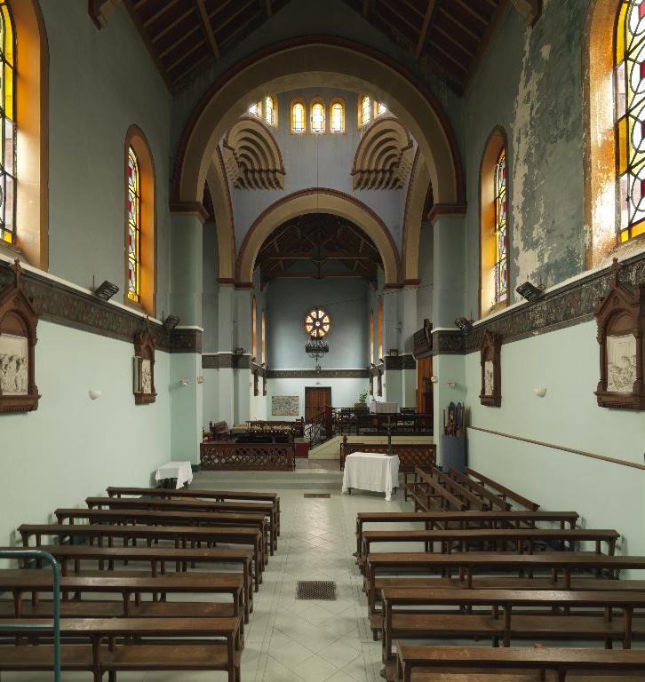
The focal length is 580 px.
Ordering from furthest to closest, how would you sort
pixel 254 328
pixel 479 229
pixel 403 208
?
1. pixel 254 328
2. pixel 403 208
3. pixel 479 229

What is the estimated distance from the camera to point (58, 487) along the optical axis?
23.3 feet

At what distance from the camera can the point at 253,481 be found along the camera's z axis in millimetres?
12531

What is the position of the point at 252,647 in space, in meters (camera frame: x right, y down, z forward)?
(-0.57, 2.53, 4.75)

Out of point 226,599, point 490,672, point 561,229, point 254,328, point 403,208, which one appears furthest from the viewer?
point 254,328

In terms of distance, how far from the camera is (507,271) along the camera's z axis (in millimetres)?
9664

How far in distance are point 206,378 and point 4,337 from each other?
1459 cm

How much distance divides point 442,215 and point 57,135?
7.82 meters

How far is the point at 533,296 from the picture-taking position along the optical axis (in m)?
8.00

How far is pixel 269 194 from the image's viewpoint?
20.3 metres

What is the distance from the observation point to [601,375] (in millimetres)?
6031

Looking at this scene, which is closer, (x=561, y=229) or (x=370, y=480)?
(x=561, y=229)

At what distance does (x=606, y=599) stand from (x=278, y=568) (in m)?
3.95

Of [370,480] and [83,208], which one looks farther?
[370,480]

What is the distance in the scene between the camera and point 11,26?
264 inches

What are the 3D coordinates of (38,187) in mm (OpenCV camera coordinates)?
(-3353, -1810, 6816)

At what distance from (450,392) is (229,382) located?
1004cm

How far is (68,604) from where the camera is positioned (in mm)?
4719

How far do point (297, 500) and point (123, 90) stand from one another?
7.95m

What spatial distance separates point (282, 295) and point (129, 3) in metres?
22.4

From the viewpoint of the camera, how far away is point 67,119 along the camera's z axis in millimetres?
7609

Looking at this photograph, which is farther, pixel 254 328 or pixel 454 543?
pixel 254 328

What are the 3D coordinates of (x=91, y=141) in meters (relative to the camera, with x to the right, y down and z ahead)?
(-3.36, -2.89, 8.38)
